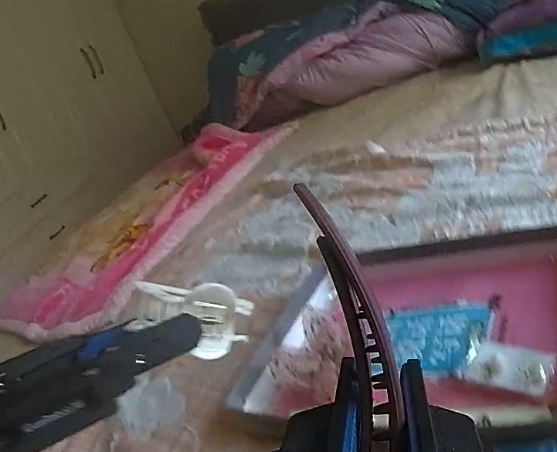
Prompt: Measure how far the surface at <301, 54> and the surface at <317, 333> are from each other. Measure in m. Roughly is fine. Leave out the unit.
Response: 1.2

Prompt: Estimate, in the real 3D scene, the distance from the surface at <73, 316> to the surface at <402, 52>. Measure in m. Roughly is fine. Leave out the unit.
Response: 1.1

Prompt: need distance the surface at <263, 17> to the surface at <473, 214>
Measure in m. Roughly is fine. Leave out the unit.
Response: 2.1

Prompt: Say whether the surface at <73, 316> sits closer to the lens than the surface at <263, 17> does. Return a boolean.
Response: true

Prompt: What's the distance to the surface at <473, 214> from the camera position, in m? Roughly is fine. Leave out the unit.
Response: 0.5

